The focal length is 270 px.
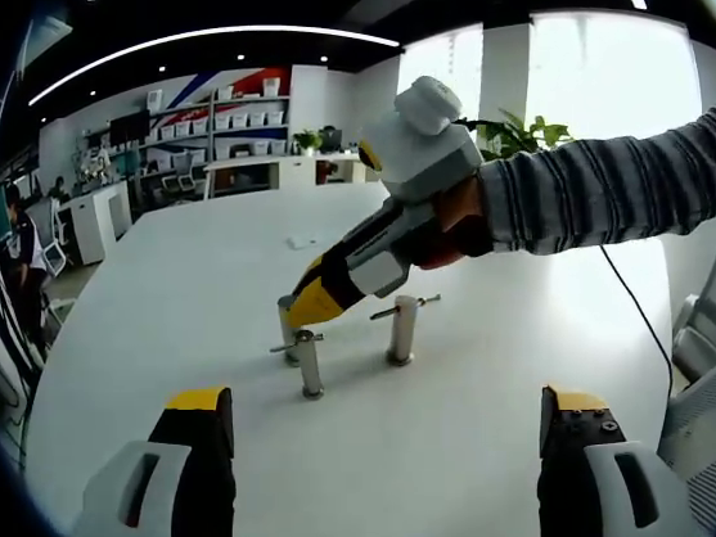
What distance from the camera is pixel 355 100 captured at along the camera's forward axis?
4945 mm

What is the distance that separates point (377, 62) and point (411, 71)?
50.14 inches

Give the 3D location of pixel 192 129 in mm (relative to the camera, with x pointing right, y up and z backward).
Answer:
(-3004, 2458, -3730)

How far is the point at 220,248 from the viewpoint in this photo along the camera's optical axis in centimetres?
47.0

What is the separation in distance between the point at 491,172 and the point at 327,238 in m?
0.390

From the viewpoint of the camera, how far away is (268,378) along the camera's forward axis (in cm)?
21.7

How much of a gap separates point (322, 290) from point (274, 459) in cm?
12.8

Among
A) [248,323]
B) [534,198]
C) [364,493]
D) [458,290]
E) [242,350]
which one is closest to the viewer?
[364,493]

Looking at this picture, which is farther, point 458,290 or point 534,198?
point 458,290

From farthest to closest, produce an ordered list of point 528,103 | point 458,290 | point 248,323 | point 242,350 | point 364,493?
point 528,103 > point 458,290 > point 248,323 > point 242,350 > point 364,493

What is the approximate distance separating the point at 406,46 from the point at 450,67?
4.029 ft

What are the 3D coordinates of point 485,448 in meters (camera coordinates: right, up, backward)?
(0.091, -0.134, -0.152)

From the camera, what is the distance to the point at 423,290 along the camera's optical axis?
1.171 ft

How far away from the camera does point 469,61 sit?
2456 mm

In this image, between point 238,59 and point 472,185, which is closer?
point 472,185

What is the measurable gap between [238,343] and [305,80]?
5.678 meters

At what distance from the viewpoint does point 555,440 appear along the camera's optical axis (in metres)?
0.055

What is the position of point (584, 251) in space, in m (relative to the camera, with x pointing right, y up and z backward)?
(0.608, 0.050, -0.550)

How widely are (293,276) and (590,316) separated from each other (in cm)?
44.7

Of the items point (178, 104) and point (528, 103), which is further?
point (178, 104)

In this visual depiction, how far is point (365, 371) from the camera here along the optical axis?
0.230 metres

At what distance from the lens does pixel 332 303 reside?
19.4 centimetres

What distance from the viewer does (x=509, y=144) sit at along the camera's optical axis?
2.335ft
